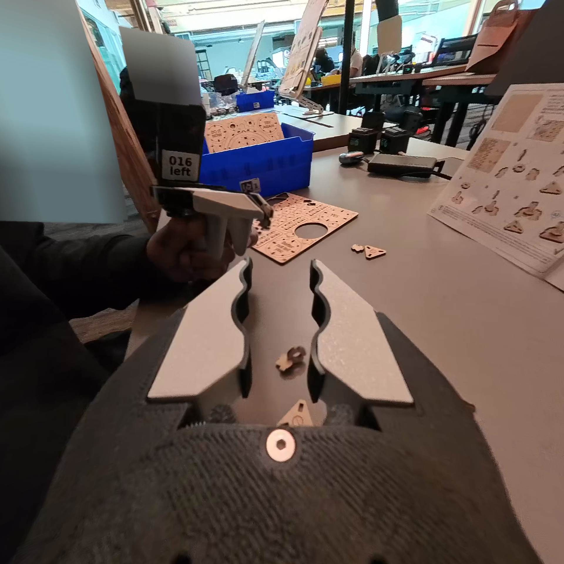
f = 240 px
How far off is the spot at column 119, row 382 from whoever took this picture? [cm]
Approximately 7 centimetres.
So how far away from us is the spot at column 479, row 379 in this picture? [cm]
Approximately 19 centimetres.
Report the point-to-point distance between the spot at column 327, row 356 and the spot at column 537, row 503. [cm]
Approximately 17 centimetres.
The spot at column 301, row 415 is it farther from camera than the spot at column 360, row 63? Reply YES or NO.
NO.
